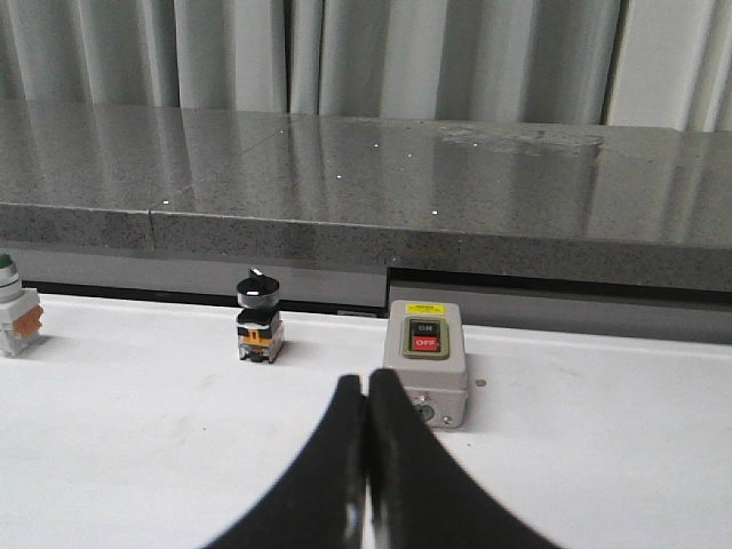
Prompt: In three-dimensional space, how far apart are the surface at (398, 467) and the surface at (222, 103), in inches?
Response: 45.3

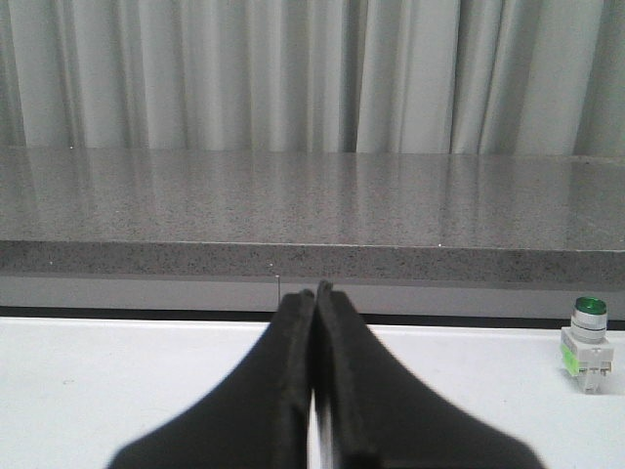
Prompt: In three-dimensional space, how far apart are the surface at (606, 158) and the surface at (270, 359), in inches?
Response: 44.8

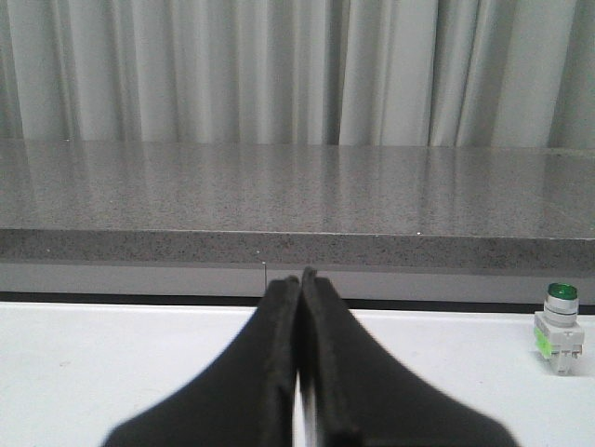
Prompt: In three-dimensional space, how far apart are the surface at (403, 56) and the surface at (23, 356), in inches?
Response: 36.3

